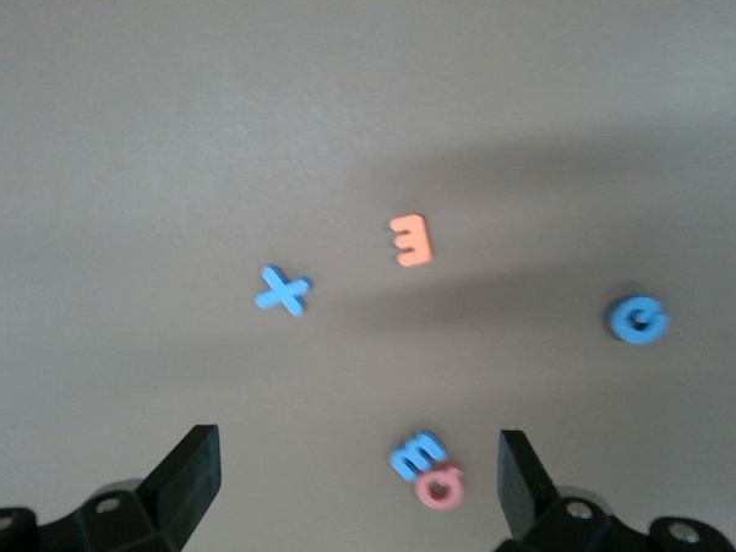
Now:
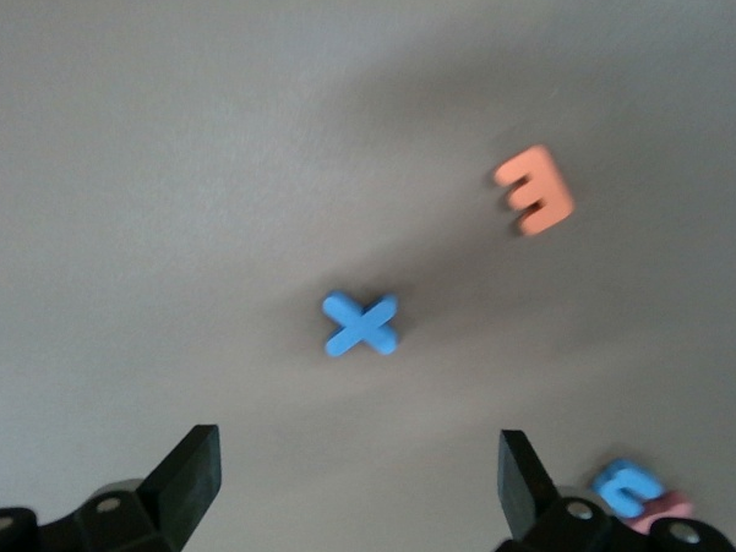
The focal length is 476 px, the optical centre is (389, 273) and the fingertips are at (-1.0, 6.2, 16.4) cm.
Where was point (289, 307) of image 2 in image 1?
[239, 267]
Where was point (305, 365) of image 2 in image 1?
[238, 308]
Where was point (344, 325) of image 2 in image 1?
[272, 288]
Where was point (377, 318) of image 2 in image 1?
[294, 291]
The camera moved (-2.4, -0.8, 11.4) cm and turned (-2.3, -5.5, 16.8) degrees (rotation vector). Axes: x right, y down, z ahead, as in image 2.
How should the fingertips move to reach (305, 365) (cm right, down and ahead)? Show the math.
Same point in image 1: (238, 308)
Lens distortion: small
With the camera's turn undone = (238, 308) rotated by (2.3, 5.5, -16.8) degrees = (300, 323)
Disparity in y = 323 − 365 = -42 px
Pixels from centre = 323 − 273 = 50 px
Depth = (focal length × move down − pixels from centre × move ahead) / disparity = (476 × (-0.8) − 50 × 11.4) / (-42) = (-380.8 − 570) / (-42) = -950.8 / (-42) = 22.6 cm
Right of the camera = (x − centre x) × depth / focal length = (305 − 389) × 22.6 / 476 = -4.0 cm
Down from the camera = (y − centre y) × depth / focal length = (365 − 273) × 22.6 / 476 = 4.4 cm
Offset = (right, down, depth) − fingertips = (-4.0, 4.4, 22.6) − (-1.0, 6.2, 16.4) = (-3.0, -1.8, 6.2) cm
If I closed now, would that point be between the fingertips? no
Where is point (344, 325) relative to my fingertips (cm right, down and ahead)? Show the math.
Same point in image 1: (272, 288)
Lens distortion: small
With the camera's turn undone = (272, 288) rotated by (2.3, 5.5, -16.8) degrees = (325, 295)
Disparity in y = 295 − 325 = -30 px
Pixels from centre = 295 − 273 = 22 px
Depth = (focal length × move down − pixels from centre × move ahead) / disparity = (476 × (-0.8) − 22 × 11.4) / (-30) = (-380.8 − 250.8) / (-30) = -631.6 / (-30) = 21.1 cm
Right of the camera = (x − centre x) × depth / focal length = (344 − 389) × 21.1 / 476 = -2.0 cm
Down from the camera = (y − centre y) × depth / focal length = (325 − 273) × 21.1 / 476 = 2.3 cm
Offset = (right, down, depth) − fingertips = (-2.0, 2.3, 21.1) − (-1.0, 6.2, 16.4) = (-1.0, -3.9, 4.7) cm
If I closed now, would that point be between the fingertips? no
